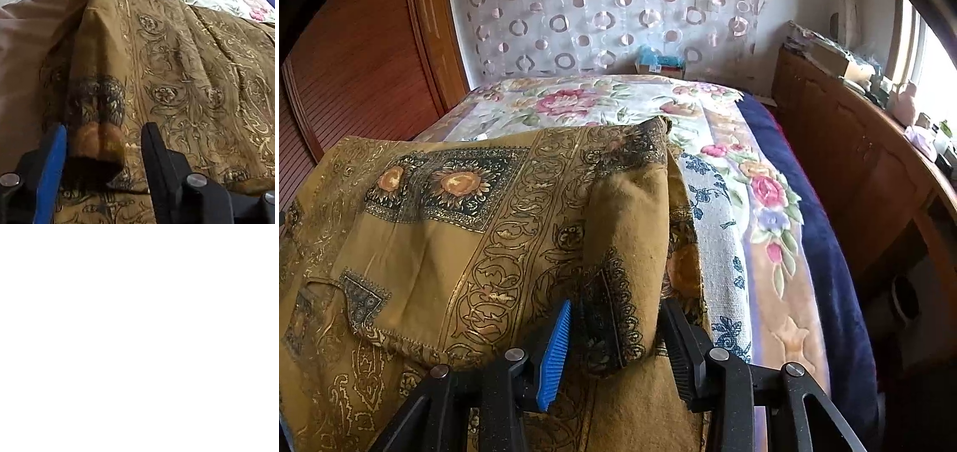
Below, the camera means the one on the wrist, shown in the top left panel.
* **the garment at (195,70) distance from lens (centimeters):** 21
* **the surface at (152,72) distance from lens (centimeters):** 20
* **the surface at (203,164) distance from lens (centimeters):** 17
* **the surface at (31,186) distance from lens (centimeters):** 7
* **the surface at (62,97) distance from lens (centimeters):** 16
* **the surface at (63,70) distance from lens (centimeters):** 16
